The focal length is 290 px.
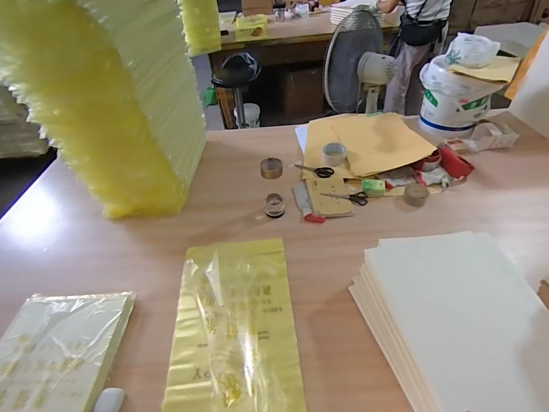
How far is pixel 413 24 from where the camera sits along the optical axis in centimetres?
188.1

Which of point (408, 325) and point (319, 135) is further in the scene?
point (319, 135)

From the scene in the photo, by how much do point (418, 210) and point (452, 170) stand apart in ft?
0.69

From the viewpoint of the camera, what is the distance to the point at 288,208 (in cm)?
94.4

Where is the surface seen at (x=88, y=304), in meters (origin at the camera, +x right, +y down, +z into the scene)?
(-0.480, 0.253, 0.737)

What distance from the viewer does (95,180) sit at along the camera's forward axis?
92.8 cm

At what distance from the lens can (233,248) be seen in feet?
2.52

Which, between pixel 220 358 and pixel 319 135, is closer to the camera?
pixel 220 358

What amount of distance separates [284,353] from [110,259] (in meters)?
0.80

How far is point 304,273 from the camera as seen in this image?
0.79 metres

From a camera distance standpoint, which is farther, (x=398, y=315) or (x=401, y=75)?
(x=401, y=75)

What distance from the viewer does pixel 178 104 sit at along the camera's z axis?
0.93 metres

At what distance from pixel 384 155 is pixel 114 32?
0.88 m

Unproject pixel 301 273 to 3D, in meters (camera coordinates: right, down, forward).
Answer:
(0.075, 0.184, 0.785)

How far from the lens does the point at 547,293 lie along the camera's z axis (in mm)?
693

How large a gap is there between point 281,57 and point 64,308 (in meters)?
2.17

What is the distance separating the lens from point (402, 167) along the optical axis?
1006mm

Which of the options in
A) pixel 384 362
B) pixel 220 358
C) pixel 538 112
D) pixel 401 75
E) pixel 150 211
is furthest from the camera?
pixel 401 75

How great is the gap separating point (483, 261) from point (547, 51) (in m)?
0.99

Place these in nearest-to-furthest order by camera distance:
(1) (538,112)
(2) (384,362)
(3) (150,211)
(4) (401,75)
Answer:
(2) (384,362) → (3) (150,211) → (1) (538,112) → (4) (401,75)

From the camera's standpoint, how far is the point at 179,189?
949mm

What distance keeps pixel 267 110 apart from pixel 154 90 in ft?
6.40

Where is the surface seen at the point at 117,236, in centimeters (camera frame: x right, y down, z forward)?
(-57.7, 11.2, 105.0)
